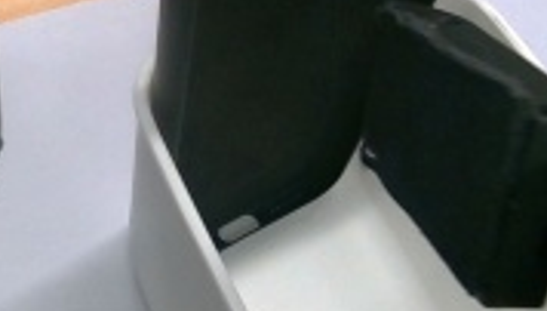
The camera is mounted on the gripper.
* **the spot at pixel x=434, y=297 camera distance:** 23.4 cm
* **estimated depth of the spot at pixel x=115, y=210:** 22.7 cm
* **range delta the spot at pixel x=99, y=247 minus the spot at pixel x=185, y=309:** 5.8 cm
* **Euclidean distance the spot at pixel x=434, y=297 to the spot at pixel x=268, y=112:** 9.6 cm
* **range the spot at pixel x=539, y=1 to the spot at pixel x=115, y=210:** 21.9 cm
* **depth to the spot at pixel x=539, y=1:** 32.7 cm
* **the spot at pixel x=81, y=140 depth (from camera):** 23.6 cm
